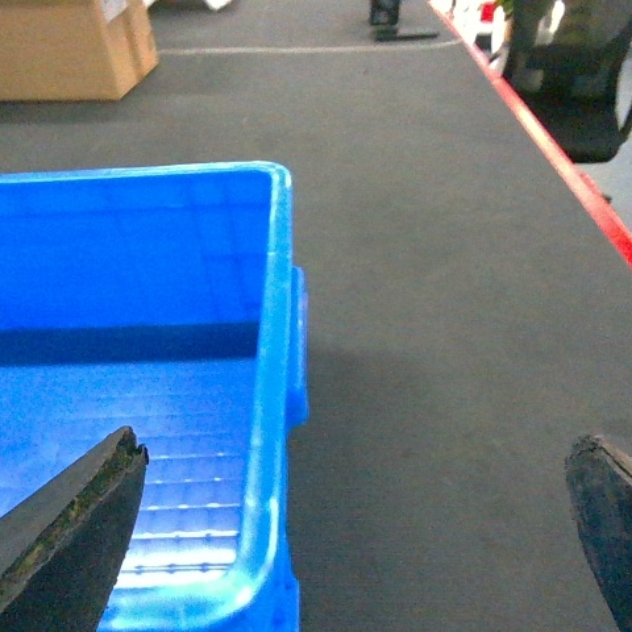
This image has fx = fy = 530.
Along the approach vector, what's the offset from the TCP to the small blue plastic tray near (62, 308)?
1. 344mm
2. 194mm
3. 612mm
1
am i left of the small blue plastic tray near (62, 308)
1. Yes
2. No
2
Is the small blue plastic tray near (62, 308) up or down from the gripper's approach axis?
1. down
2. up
1
